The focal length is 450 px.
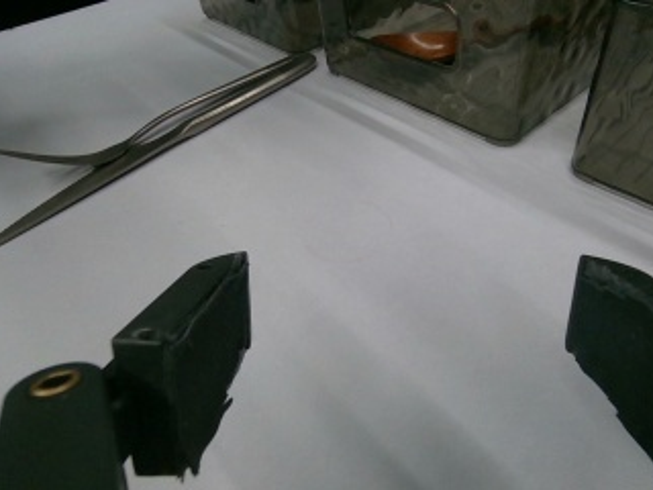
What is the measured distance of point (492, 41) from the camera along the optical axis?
191 millimetres

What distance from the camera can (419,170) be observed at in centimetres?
21.7

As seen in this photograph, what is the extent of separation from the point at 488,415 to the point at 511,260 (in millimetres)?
64

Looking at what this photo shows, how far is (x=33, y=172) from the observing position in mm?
277

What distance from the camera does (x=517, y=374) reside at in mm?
138

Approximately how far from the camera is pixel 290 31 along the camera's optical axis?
1.044 ft

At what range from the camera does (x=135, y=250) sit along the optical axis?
0.703ft

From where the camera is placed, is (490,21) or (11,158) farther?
(11,158)

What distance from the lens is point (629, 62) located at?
0.507ft

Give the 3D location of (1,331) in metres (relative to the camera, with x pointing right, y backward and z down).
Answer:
(-0.134, -0.194, 0.036)

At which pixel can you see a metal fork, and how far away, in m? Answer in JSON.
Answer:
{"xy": [141, 131], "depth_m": 0.278}

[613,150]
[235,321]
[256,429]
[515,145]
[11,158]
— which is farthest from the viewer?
[11,158]

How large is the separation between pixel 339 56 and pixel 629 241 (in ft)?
0.669

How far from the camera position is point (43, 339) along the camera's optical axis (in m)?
0.187

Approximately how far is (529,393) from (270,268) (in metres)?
0.110

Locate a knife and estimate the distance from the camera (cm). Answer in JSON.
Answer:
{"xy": [107, 176], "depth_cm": 25.6}

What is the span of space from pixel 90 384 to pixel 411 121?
0.718 feet

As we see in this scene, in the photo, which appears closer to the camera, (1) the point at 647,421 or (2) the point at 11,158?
(1) the point at 647,421

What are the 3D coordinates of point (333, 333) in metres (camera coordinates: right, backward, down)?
(0.003, -0.163, 0.032)
